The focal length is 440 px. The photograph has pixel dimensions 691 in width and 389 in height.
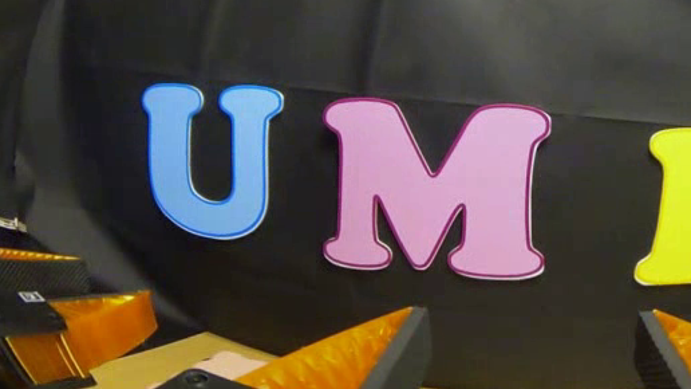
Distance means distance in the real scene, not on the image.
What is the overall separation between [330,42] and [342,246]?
39.1 cm

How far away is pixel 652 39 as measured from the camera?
1.757 ft

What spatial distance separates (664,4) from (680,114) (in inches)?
9.59

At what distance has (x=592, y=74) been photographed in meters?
0.57

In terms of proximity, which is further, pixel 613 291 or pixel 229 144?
pixel 229 144

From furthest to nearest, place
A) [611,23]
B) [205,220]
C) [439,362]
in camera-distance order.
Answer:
[205,220] > [439,362] > [611,23]

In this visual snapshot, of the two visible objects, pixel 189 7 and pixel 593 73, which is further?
pixel 189 7

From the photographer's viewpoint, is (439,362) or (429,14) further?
(439,362)

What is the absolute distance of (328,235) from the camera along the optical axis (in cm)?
74.1

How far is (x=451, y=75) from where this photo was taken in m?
0.65

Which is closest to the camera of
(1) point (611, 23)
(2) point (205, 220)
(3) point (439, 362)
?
(1) point (611, 23)

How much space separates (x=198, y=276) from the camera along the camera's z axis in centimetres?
88.7

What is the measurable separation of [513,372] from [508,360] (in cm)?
3.6

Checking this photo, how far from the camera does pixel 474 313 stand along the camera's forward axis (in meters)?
0.68

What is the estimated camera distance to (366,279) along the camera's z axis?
0.73 meters

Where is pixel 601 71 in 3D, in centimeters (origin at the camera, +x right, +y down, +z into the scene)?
(40.3, -22.2, 56.8)

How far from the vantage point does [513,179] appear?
0.62 metres

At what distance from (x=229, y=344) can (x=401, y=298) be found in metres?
0.49

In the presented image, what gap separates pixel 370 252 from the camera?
28.13 inches

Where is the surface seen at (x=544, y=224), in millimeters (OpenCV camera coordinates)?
(303, 60, 614)

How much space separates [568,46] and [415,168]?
0.34 metres

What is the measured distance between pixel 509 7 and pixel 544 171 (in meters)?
0.33

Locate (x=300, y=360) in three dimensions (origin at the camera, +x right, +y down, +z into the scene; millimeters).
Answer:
(-18, 55, 121)
